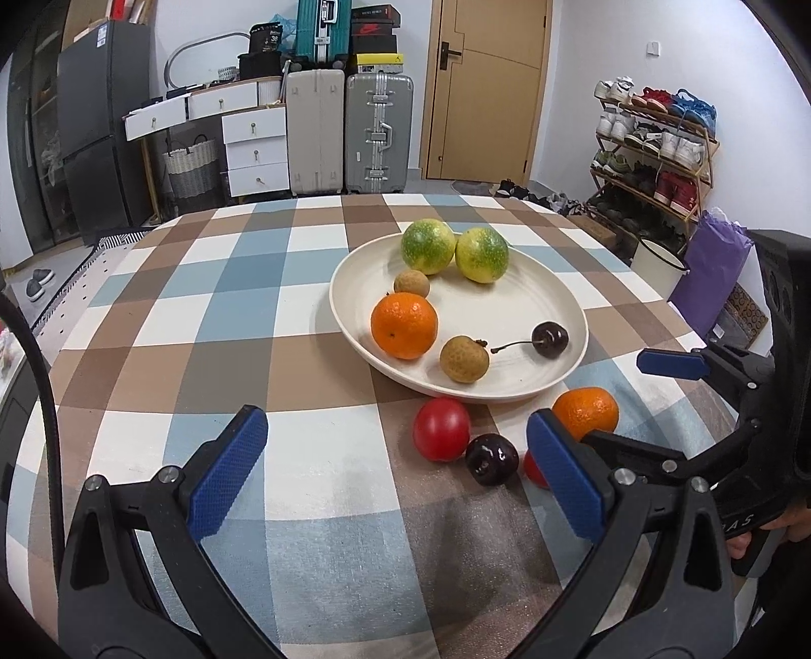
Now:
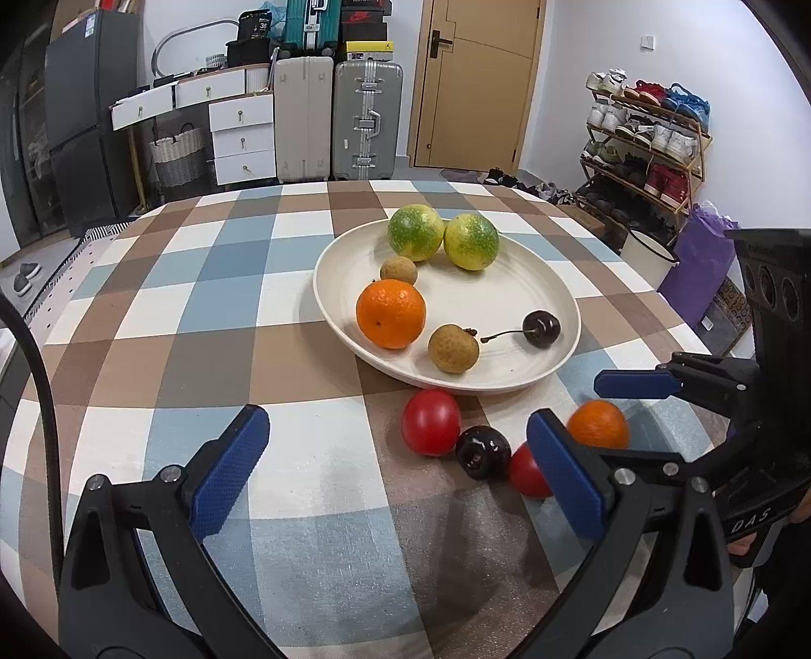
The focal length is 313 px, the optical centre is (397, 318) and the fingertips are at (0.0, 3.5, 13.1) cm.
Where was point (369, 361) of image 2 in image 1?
[382, 370]
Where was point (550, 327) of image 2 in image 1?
[558, 338]
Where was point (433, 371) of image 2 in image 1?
[444, 381]
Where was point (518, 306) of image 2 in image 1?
[527, 318]
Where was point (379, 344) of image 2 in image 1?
[393, 355]
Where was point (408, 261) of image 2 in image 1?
[421, 274]
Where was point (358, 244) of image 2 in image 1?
[372, 257]
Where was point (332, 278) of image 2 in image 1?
[348, 291]
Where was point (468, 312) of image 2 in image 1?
[479, 323]
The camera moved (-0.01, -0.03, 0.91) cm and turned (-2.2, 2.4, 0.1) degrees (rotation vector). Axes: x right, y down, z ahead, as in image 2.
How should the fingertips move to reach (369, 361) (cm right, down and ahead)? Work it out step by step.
In image 1: (382, 370)
Lens distortion: small
Corrected for the turn = (382, 370) rotated by (2.2, -2.4, -0.1) degrees = (369, 358)
Parallax in y = 358 - 361 = -3 px, too small to triangulate
Depth ≈ 19.5 cm
Right of the camera = (x - centre x) × depth / focal length = (369 - 397) × 19.5 / 313 = -1.7 cm
Down from the camera = (y - centre y) × depth / focal length = (361 - 318) × 19.5 / 313 = 2.7 cm
Offset = (right, down, depth) - fingertips = (-1.7, 2.7, 19.5) - (0.0, 3.5, 13.1) = (-1.7, -0.8, 6.4) cm
Would the fingertips close on that exact spot? no
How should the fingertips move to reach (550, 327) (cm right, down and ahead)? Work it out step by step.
In image 1: (558, 338)
Lens distortion: too large to triangulate
Depth ≈ 23.5 cm
Right of the camera ≈ 12.7 cm
Down from the camera ≈ 0.8 cm
Offset = (right, down, depth) - fingertips = (12.7, 0.8, 23.5) - (0.0, 3.5, 13.1) = (12.7, -2.7, 10.4) cm
Would the fingertips close on that exact spot? no
